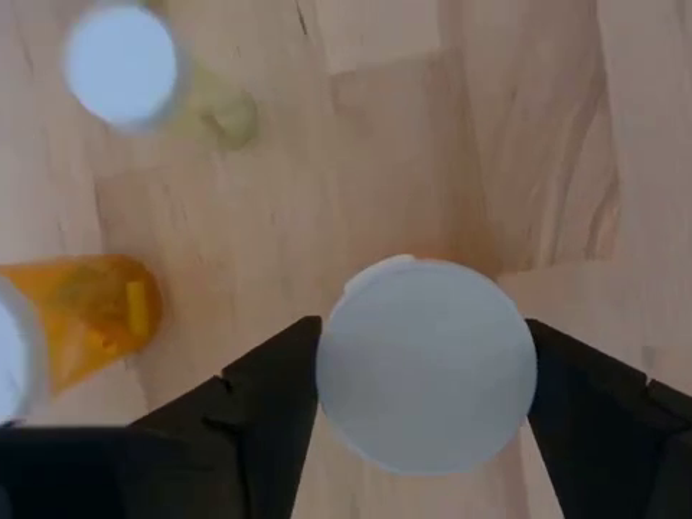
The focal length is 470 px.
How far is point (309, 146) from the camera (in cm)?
16.9
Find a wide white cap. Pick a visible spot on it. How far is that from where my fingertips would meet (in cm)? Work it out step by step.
Where the fingertips would meet: at (425, 345), depth ≈ 11.0 cm
Wide white cap: at (121, 49), depth ≈ 10.6 cm
Forward = object depth − fingertip depth = 10.6 − 11.0 = -0.4 cm
Right of the fingertips ≈ -7.0 cm
Down from the fingertips ≈ -6.8 cm
Straight-line distance = √(forward² + right² + down²) = √((-0.4)² + (-7.0)² + (-6.8)²) = 9.8 cm
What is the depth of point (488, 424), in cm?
9.7
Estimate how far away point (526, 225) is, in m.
0.170
